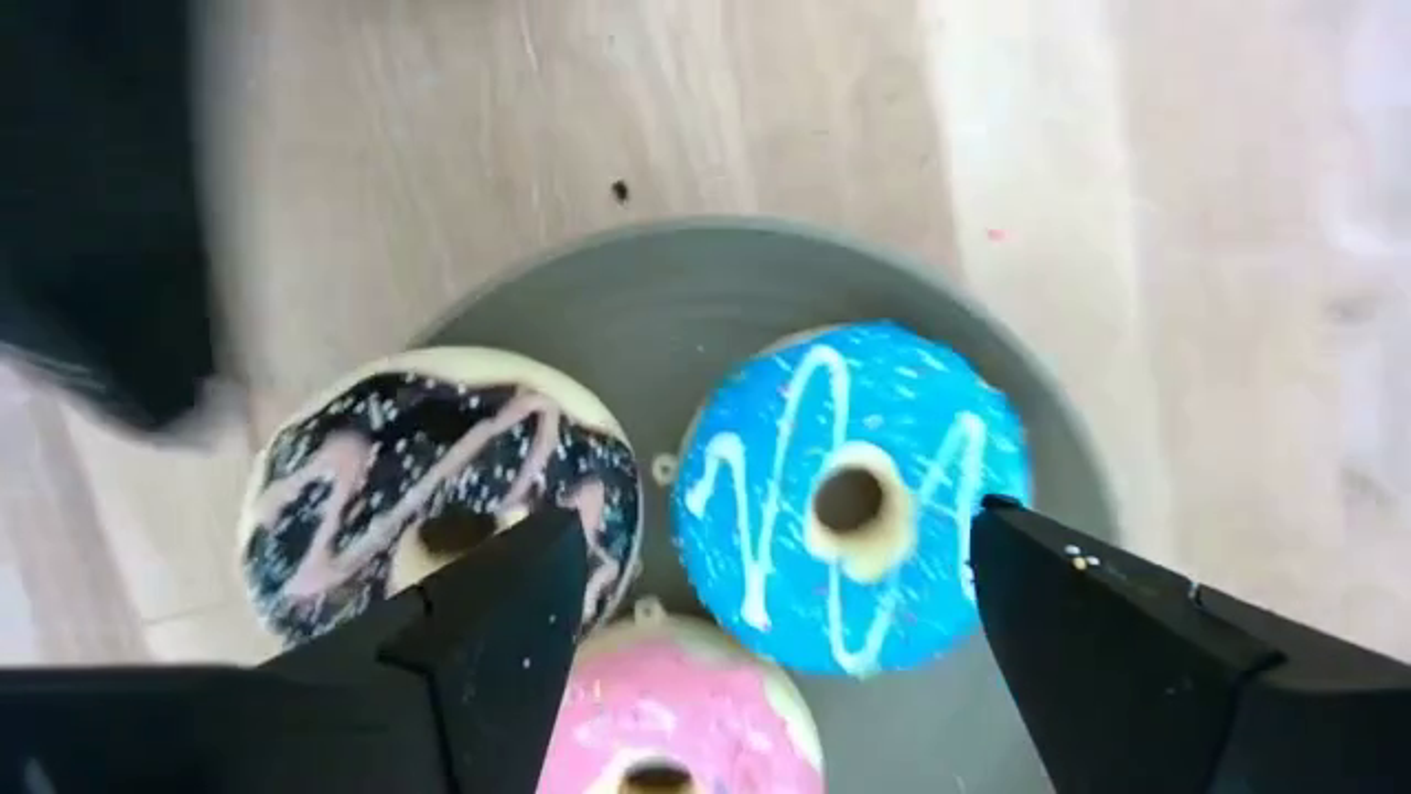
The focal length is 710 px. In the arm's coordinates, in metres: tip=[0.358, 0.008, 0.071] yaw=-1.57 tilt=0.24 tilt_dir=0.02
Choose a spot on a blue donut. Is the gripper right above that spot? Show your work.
Blue donut: pixel (860, 398)
Spot straight below the gripper: (763, 472)
Gap right in the picture ~ 0.019 m
Gap up in the picture ~ 0.015 m
Picture right, in the arm's axes = (cos(yaw), sin(yaw)) = (cos(-1.57), sin(-1.57)) = (0.001, -1.000)
Picture up, in the arm's axes = (-sin(yaw), cos(yaw)) = (1.000, 0.001)
Move = gap right * picture right + gap up * picture up = 0.019 * (0.001, -1.000) + 0.015 * (1.000, 0.001) = (0.015, -0.019) m
Goal = tip + move = (0.358, 0.008) + (0.015, -0.019) = (0.373, -0.011) m
Distance to move = sqrt(0.015**2 + (-0.019)**2) = 0.024 m
Lined up (within 0.02 m)? 0.024 >= 0.02, so no
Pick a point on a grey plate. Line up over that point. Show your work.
Grey plate: pixel (653, 305)
Spot straight below the gripper: (763, 472)
Gap right in the picture ~ -0.024 m
Gap up in the picture ~ 0.034 m
Picture right, in the arm's axes = (cos(yaw), sin(yaw)) = (cos(-1.57), sin(-1.57)) = (0.001, -1.000)
Picture up, in the arm's axes = (-sin(yaw), cos(yaw)) = (1.000, 0.001)
Move = gap right * picture right + gap up * picture up = -0.024 * (0.001, -1.000) + 0.034 * (1.000, 0.001) = (0.034, 0.024) m
Goal = tip + move = (0.358, 0.008) + (0.034, 0.024) = (0.392, 0.032) m
Distance to move = sqrt(0.034**2 + 0.024**2) = 0.042 m
Already lined up (within 0.02 m)? 0.042 >= 0.02, so no
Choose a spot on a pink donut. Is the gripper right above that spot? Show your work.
Pink donut: pixel (684, 715)
Spot straight below the gripper: (763, 472)
Gap right in the picture ~ -0.016 m
Gap up in the picture ~ -0.054 m
Picture right, in the arm's axes = (cos(yaw), sin(yaw)) = (cos(-1.57), sin(-1.57)) = (0.001, -1.000)
Picture up, in the arm's axes = (-sin(yaw), cos(yaw)) = (1.000, 0.001)
Move = gap right * picture right + gap up * picture up = -0.016 * (0.001, -1.000) + (-0.054) * (1.000, 0.001) = (-0.054, 0.016) m
Goal = tip + move = (0.358, 0.008) + (-0.054, 0.016) = (0.304, 0.024) m
Distance to move = sqrt((-0.054)**2 + 0.016**2) = 0.056 m
Lined up (within 0.02 m)? 0.056 >= 0.02, so no
